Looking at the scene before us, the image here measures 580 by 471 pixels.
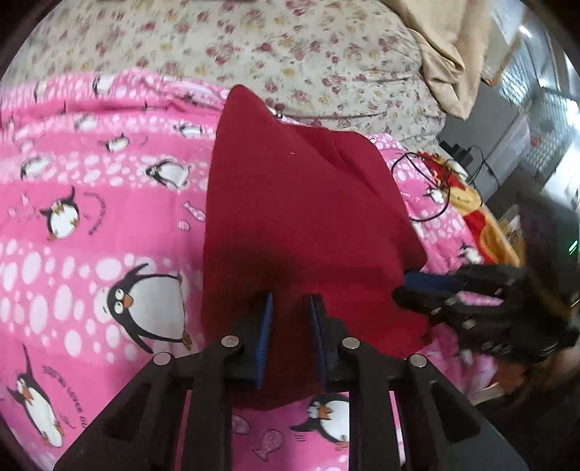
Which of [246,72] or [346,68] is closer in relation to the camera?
[246,72]

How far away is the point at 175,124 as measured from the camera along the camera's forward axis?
0.281 meters

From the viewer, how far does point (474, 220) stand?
330 mm

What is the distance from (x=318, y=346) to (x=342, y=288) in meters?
0.071

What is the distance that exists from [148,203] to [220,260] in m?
0.089

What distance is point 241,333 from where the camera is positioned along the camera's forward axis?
8.4cm

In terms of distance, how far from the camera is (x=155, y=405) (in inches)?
1.66

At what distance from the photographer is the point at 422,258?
19.5 cm

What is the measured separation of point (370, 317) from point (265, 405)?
91 mm

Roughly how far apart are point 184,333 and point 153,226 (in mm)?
81

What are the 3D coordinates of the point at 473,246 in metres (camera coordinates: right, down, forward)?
(0.324, 0.005, 0.296)

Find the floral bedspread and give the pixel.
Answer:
(290,47)

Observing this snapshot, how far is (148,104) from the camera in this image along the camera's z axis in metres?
0.263

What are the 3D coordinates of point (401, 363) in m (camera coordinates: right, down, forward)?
(0.041, 0.045, 0.066)

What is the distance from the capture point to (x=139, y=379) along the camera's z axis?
0.164ft

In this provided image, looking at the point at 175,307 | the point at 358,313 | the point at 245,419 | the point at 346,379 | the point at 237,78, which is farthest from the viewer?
the point at 237,78

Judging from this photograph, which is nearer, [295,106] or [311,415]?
[311,415]

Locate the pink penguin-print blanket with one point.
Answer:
[91, 225]

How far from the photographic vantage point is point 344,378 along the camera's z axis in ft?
0.215
